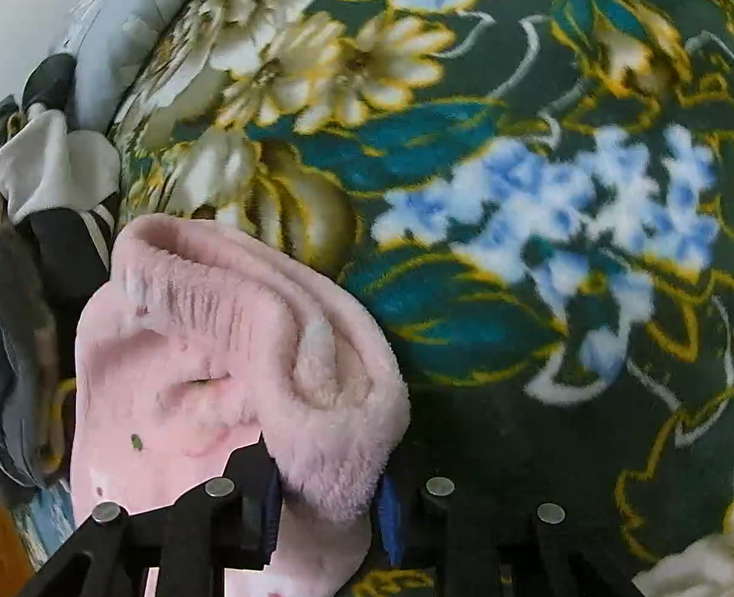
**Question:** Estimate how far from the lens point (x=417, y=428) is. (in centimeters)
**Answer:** 13

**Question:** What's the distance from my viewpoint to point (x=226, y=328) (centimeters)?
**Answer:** 11

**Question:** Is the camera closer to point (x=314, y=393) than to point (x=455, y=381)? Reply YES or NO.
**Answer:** YES

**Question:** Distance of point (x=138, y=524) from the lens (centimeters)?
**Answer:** 6

